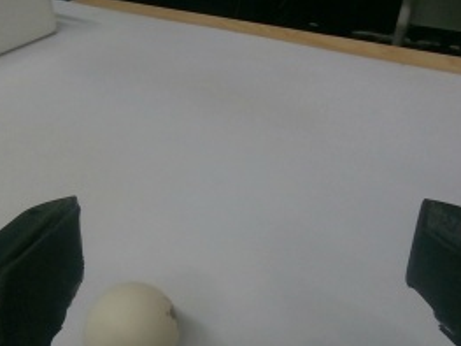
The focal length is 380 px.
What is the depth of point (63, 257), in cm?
8.2
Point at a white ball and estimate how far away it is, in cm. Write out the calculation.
Position in the image: (130, 336)
Endpoints: (85, 332), (177, 332)
Size in pixels = 177 - 85 = 92 px
Physical size ≈ 3.8 cm
Depth = focal length × physical size / size in pixels = 380 × 3.8 / 92 = 15.7 cm
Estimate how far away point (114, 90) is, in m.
0.385
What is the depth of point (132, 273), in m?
0.214
